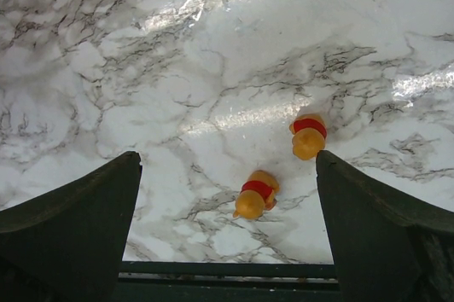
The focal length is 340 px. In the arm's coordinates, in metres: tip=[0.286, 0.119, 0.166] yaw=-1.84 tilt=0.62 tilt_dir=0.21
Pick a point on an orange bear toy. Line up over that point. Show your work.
Orange bear toy: pixel (256, 198)
Spot straight below the gripper: (289, 82)
Gap right in the picture: about -0.019 m
Gap up in the picture: about -0.097 m
Picture right, in the arm's axes = (cos(yaw), sin(yaw)) = (cos(-1.84), sin(-1.84)) = (-0.266, -0.964)
Picture up, in the arm's axes = (-sin(yaw), cos(yaw)) = (0.964, -0.266)
Move = gap right * picture right + gap up * picture up = -0.019 * (-0.266, -0.964) + (-0.097) * (0.964, -0.266) = (-0.088, 0.044) m
Goal = tip + move = (0.286, 0.119) + (-0.088, 0.044) = (0.198, 0.163) m
Distance to move = sqrt((-0.088)^2 + 0.044^2) = 0.098 m
Lined up before the move (within 0.02 m)? 0.098 >= 0.02, so no
